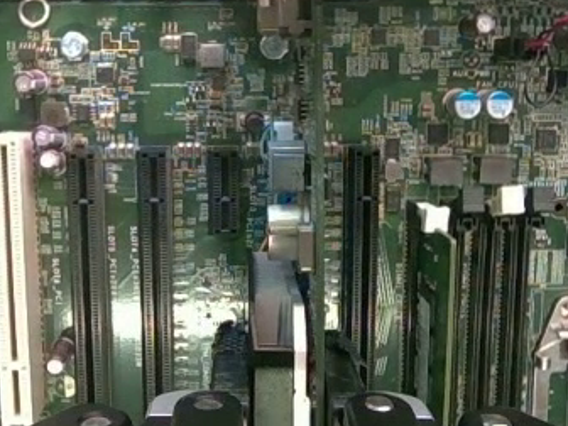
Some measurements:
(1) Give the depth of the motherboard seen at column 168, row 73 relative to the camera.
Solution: About 19 cm from the camera.
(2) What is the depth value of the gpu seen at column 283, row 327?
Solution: The gpu seen at column 283, row 327 sits about 13 cm away.
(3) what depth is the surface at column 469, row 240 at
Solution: Close to 21 cm.
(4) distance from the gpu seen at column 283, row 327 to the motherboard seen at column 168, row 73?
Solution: roughly 9 cm
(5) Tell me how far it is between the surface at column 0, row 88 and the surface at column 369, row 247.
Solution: Close to 12 cm.
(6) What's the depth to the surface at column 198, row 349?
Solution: It's roughly 21 cm from the lens.
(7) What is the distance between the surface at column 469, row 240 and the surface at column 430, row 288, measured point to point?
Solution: 2 cm or so.
